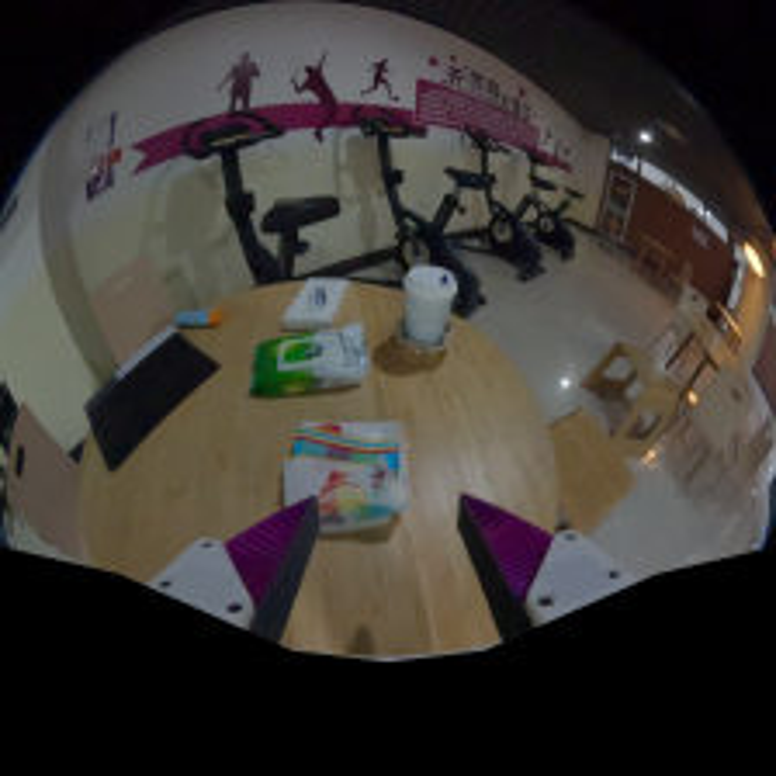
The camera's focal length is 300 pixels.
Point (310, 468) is 40 millimeters above the table.
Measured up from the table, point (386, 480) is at 48 millimeters.
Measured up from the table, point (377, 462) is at 41 millimeters.
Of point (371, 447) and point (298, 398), point (371, 447) is higher.
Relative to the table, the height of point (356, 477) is 46 millimeters.
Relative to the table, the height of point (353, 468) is 42 millimeters.
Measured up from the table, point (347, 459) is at 40 millimeters.
